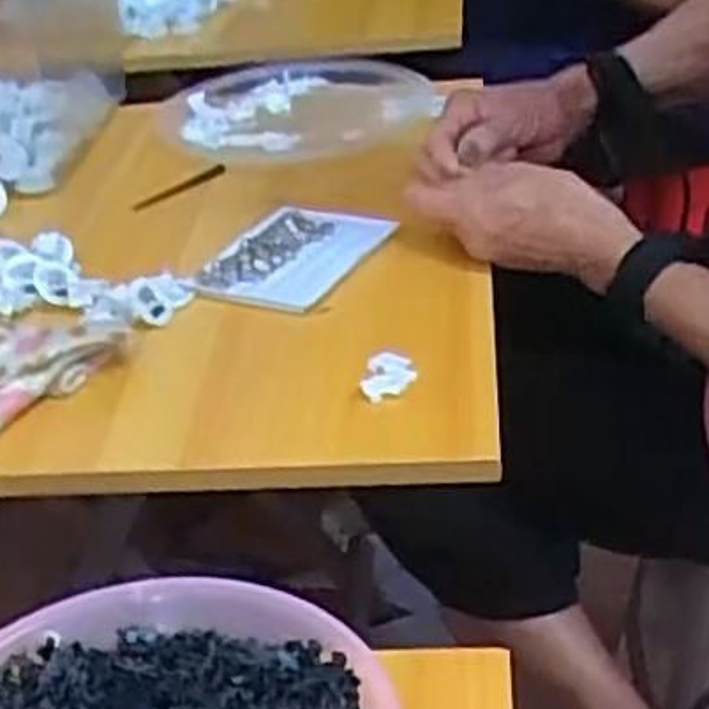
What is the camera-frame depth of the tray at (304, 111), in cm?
100.0
